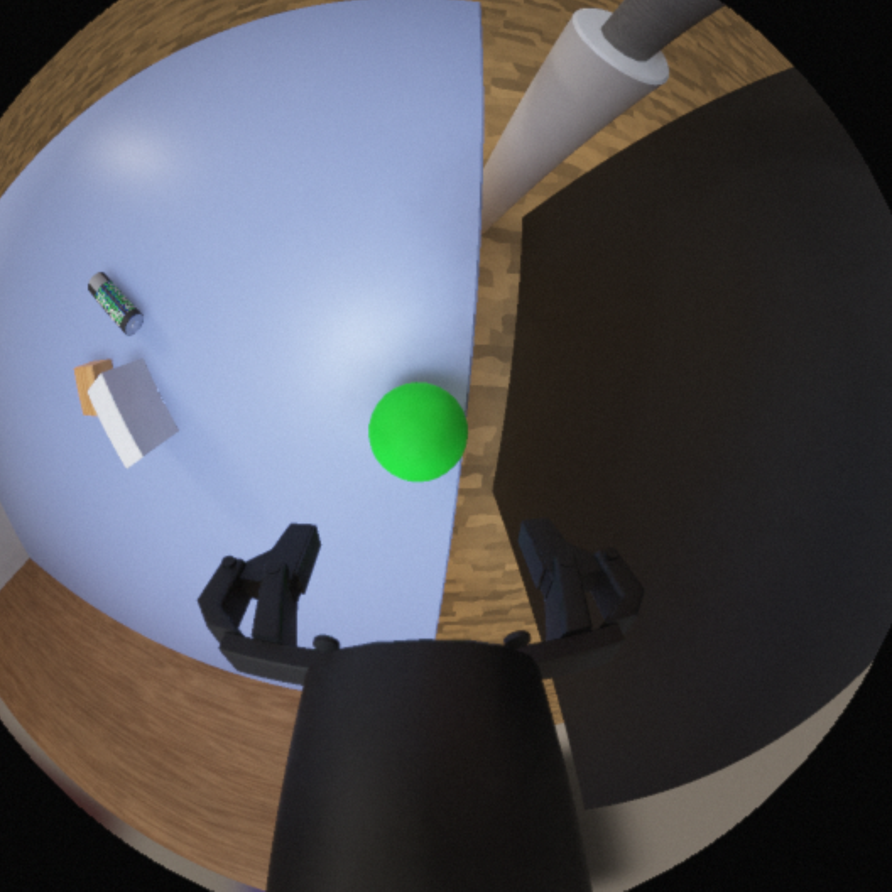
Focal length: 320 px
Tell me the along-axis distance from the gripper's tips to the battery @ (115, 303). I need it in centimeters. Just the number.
9.8
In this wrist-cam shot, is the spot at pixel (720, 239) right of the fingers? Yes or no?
Yes
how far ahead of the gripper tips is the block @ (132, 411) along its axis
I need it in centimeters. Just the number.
8.2
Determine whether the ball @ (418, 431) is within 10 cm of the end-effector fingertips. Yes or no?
Yes
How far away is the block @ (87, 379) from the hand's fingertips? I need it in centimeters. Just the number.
30.2
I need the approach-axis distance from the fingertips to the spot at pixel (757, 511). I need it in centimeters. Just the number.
3.1
